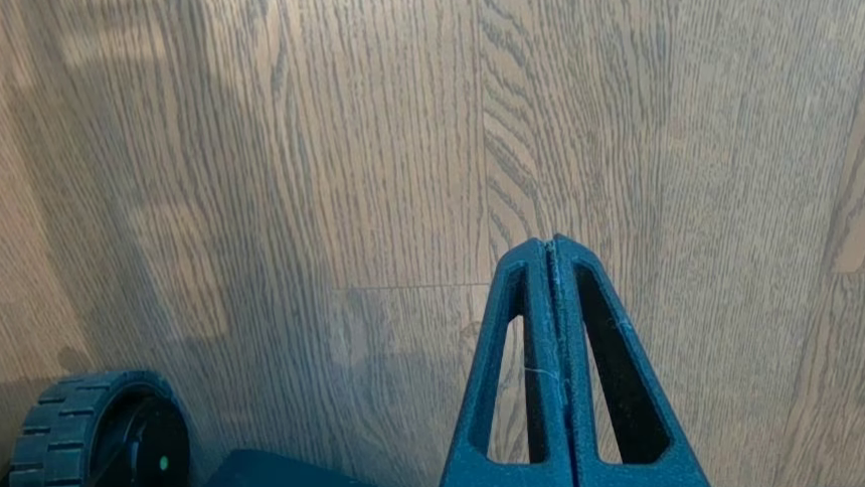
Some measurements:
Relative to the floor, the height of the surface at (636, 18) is 0.00 m.
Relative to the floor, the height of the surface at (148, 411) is 0.05 m.
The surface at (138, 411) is 0.06 m above the floor.
